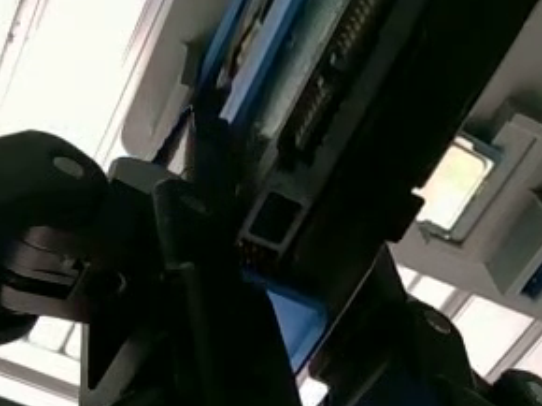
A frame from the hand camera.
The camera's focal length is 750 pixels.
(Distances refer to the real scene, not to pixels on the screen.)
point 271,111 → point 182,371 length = 6 centimetres.
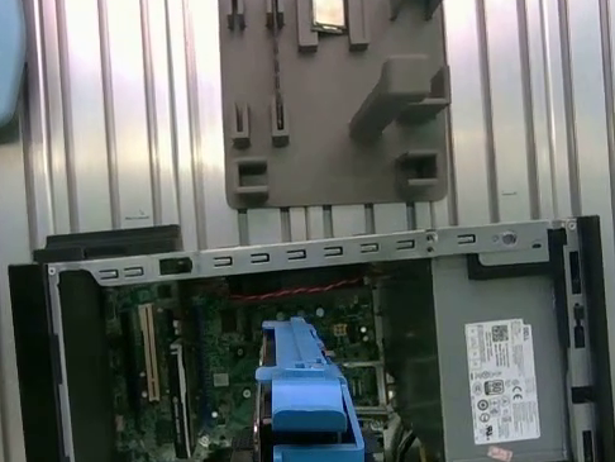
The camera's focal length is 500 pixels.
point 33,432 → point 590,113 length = 54 centimetres.
